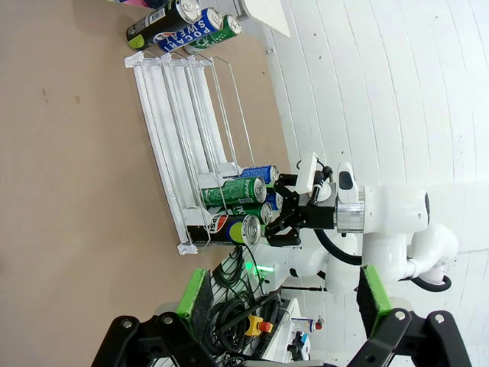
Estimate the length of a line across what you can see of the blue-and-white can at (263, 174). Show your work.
Actual size: about 7.2 cm
Edge pixels: (245, 177), (278, 173)
Size in the image = sqrt((278 - 245)^2 + (177 - 173)^2) = 33 px
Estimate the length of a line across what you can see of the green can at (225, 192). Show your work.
Actual size: about 12.9 cm
Edge pixels: (203, 195), (265, 189)
Size in the image = sqrt((265 - 203)^2 + (195 - 189)^2) = 62 px
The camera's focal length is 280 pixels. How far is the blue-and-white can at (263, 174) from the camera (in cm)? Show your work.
Distance from the camera = focal length * actual size / size in the image = 280 * 7.2 / 33 = 61.1 cm
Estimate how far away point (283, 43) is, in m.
1.780
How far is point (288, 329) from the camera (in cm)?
113.1
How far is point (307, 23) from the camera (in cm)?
165.6
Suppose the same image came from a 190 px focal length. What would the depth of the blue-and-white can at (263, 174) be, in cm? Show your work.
Distance from the camera = focal length * actual size / size in the image = 190 * 7.2 / 33 = 41.5 cm
